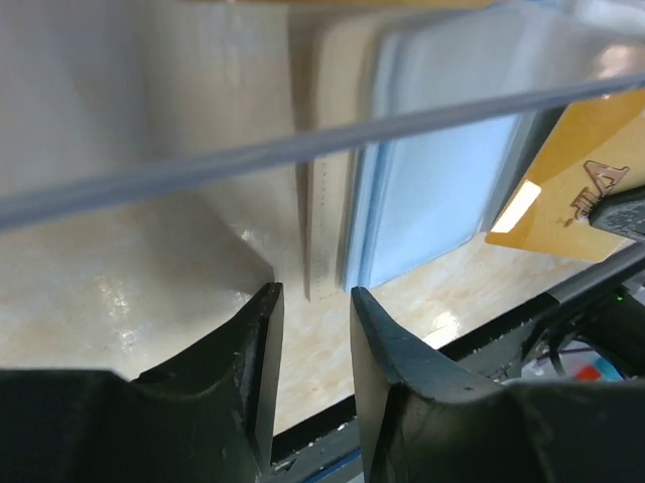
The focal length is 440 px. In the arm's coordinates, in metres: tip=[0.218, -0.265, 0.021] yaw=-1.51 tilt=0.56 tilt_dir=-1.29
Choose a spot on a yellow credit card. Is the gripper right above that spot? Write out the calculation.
Yellow credit card: pixel (631, 138)
Going straight down, the gripper lands at: (298, 278)
Gap right in the picture ≈ 0.112 m
Gap up in the picture ≈ 0.041 m
Picture right, in the arm's axes = (cos(yaw), sin(yaw)) = (cos(-1.51), sin(-1.51)) = (0.061, -0.998)
Picture up, in the arm's axes = (-sin(yaw), cos(yaw)) = (0.998, 0.061)
Move = gap right × picture right + gap up × picture up = 0.112 × (0.061, -0.998) + 0.041 × (0.998, 0.061) = (0.048, -0.109) m
Target = tip + move = (0.218, -0.265) + (0.048, -0.109) = (0.266, -0.374) m
Distance to move = √(0.048² + (-0.109)²) = 0.119 m
Lined up (within 0.02 m)? 0.119 ≥ 0.02, so no
